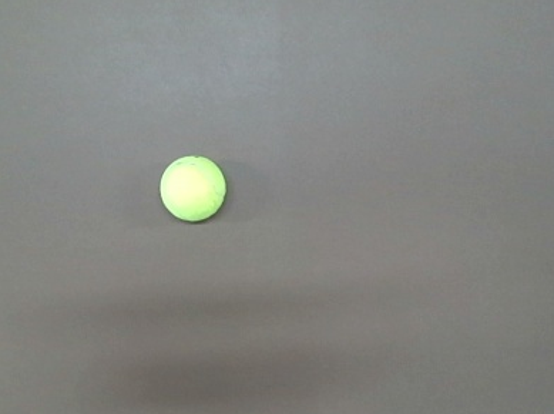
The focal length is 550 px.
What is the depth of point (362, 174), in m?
0.59
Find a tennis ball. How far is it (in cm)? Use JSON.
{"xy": [192, 185], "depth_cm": 53.9}
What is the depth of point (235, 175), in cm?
59.2
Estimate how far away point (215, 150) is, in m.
0.59
